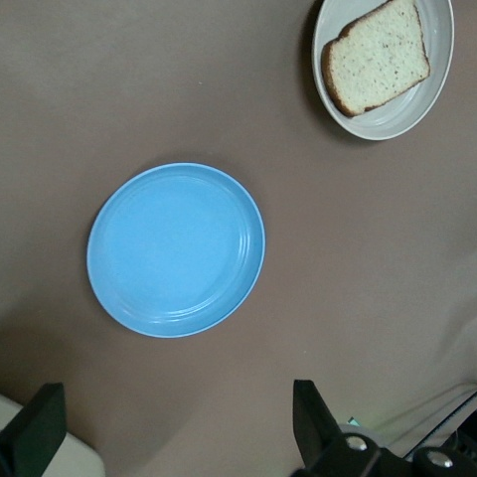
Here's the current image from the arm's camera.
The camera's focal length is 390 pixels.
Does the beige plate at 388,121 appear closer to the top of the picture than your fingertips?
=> yes
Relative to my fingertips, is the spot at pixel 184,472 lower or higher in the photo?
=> lower
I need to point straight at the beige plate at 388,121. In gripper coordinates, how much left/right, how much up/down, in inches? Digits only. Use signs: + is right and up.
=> (9.3, 7.3)
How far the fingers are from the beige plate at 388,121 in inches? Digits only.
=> 17.7
